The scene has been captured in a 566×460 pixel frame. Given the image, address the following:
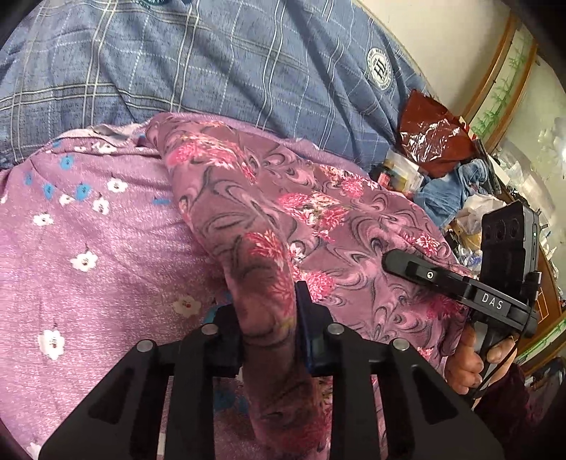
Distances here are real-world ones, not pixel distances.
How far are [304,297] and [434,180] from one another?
650 millimetres

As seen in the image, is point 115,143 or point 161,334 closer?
point 161,334

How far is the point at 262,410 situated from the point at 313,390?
0.025 metres

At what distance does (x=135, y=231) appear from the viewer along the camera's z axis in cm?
16.7

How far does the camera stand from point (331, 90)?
36.0 cm

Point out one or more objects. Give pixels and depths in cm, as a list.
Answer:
- red plastic bag (431, 137): 48.7 cm
- mauve garment (283, 215): 15.9 cm
- blue cloth (449, 191): 48.3 cm
- blue checked quilt (230, 59): 24.9 cm
- purple floral sheet (88, 247): 13.4 cm

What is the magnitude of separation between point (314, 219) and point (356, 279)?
5.8cm

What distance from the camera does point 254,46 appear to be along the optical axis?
0.838ft

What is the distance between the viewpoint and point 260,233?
0.315 ft

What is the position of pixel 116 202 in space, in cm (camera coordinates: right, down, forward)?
(-15.4, -2.9, 17.4)

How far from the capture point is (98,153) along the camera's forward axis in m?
0.192

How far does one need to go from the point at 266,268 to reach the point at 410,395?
0.236 feet

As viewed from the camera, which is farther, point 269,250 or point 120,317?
point 120,317

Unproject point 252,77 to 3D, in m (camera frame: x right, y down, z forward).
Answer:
(-0.032, -0.246, 0.284)

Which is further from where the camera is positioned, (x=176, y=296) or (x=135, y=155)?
(x=135, y=155)

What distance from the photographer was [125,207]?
0.177m

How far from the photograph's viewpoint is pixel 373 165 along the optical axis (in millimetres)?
572

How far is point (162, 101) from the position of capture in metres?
0.239
